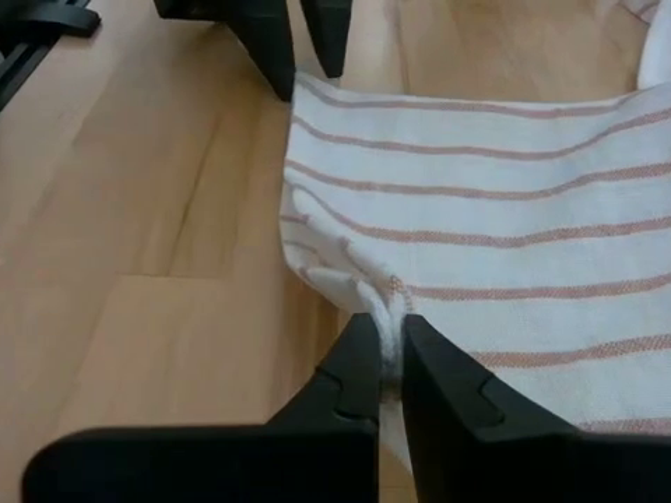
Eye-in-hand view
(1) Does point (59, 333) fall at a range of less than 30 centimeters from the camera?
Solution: Yes
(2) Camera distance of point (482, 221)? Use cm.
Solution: It's roughly 23.5 centimeters from the lens.
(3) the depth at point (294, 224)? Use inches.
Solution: Looks like 8.4 inches.
